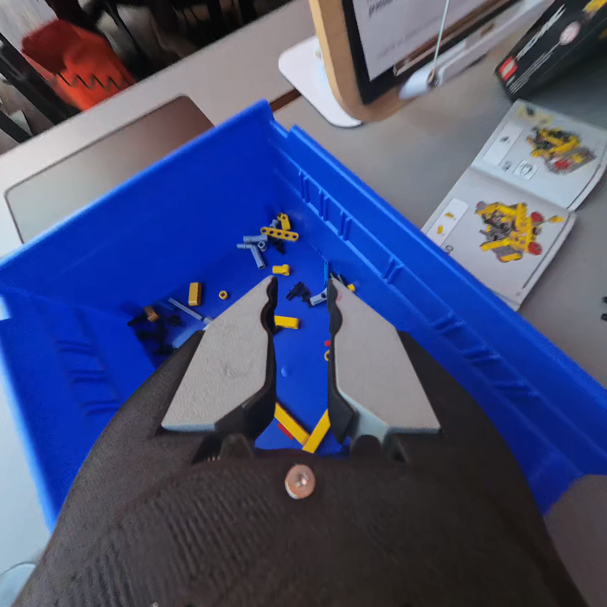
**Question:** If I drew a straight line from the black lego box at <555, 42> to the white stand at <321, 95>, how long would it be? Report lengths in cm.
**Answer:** Best guess: 22.5 centimeters.

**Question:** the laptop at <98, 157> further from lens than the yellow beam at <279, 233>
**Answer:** Yes.

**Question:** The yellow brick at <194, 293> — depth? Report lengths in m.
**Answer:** Looks like 0.236 meters.

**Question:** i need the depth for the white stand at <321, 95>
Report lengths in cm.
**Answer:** It's about 31.5 centimeters away.

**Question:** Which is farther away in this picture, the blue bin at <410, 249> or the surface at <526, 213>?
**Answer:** That would be the surface at <526, 213>.

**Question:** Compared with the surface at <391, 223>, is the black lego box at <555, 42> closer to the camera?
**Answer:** No.

